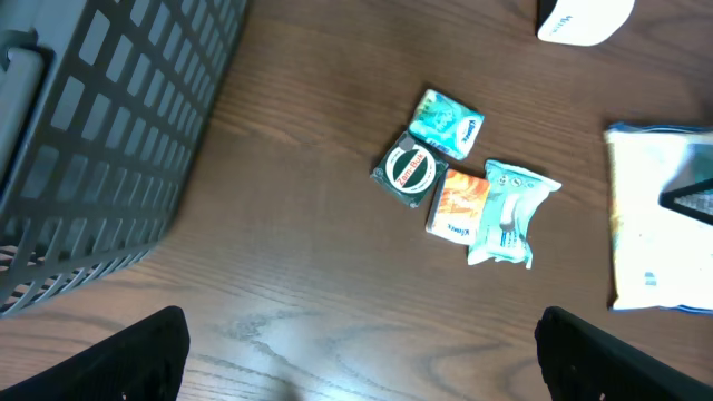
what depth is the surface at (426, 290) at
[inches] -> 16.5in
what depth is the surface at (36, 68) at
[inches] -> 5.9in
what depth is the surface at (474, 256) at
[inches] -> 16.5in
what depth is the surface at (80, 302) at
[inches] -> 15.3in
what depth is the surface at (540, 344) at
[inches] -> 3.7in
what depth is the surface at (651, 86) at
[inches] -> 18.1in
